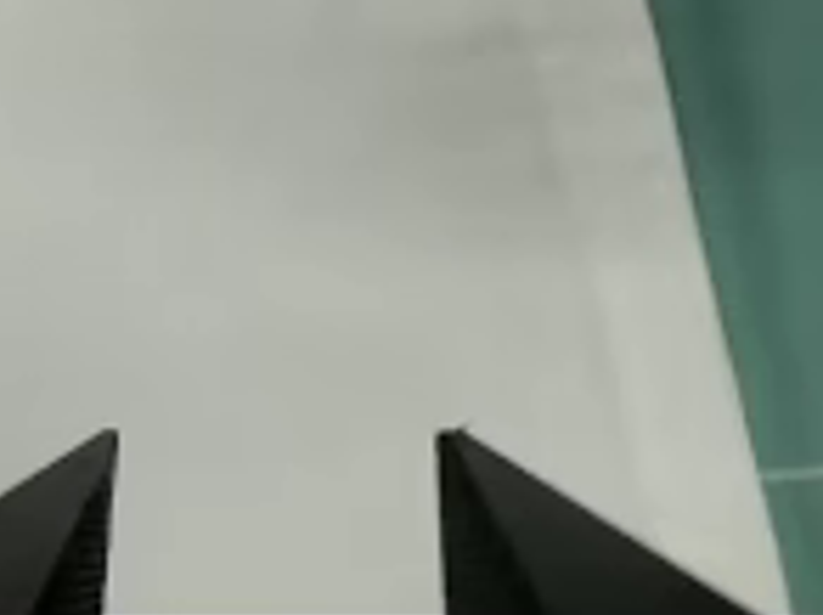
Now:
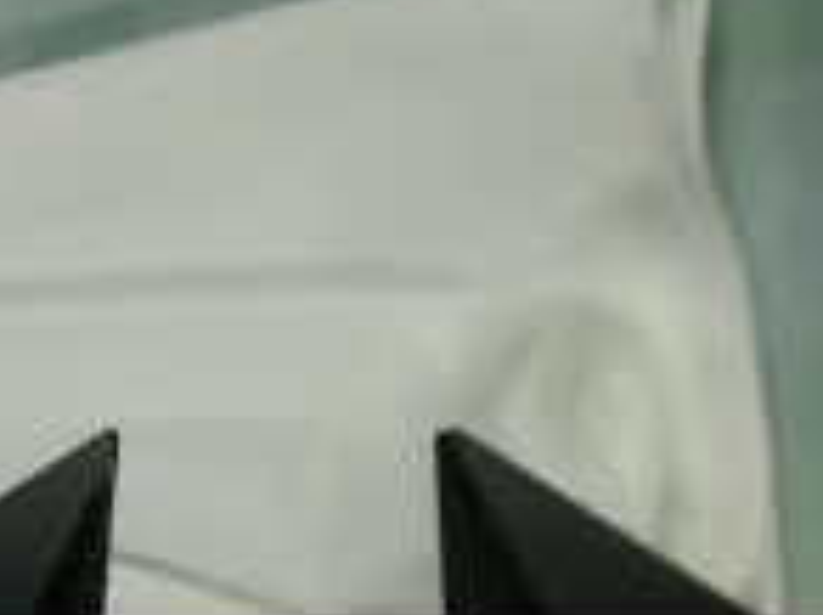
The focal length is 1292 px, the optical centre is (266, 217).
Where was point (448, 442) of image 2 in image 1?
on the gripper
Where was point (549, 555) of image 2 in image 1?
on the gripper
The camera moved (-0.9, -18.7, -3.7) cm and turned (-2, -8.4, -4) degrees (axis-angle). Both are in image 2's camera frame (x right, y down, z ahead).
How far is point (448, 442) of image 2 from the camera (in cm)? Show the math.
Same point in image 1: it moves with the camera, so can't triangulate
Estimated depth: about 19.2 cm
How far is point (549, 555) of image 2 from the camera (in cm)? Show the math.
Same point in image 1: it moves with the camera, so can't triangulate
Estimated depth: about 14.9 cm
